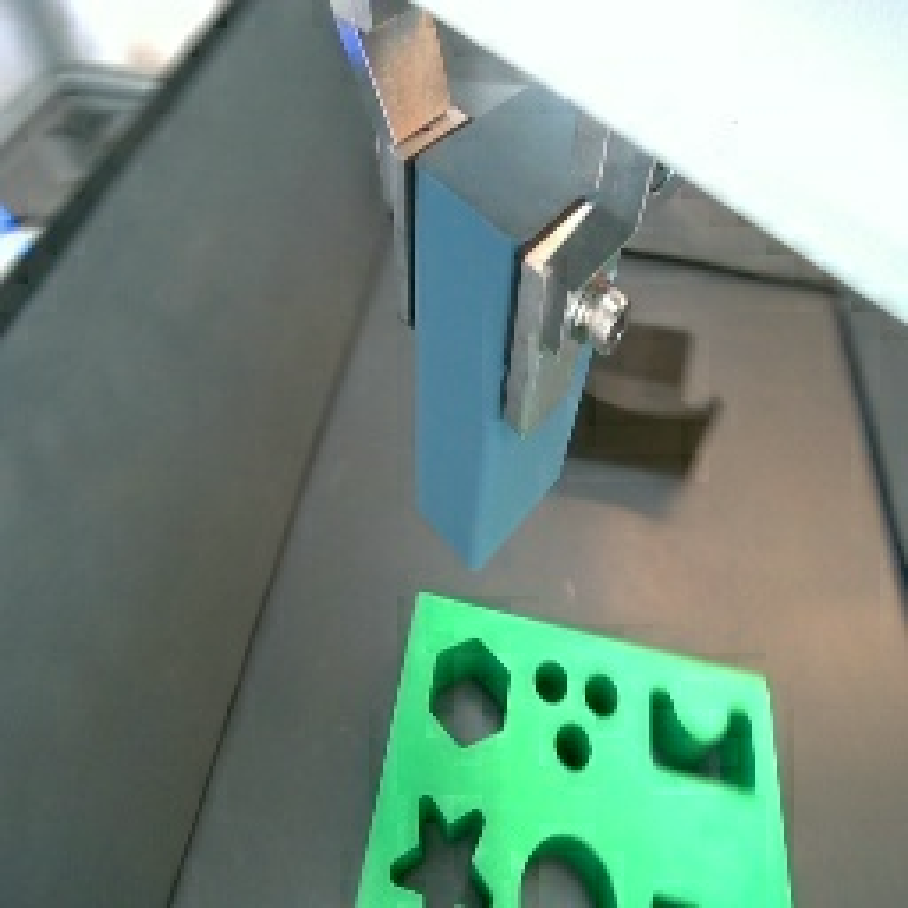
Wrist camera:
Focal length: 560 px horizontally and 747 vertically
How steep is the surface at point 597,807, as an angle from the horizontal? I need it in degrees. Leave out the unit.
2
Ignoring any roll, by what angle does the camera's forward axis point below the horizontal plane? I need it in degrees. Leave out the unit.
52
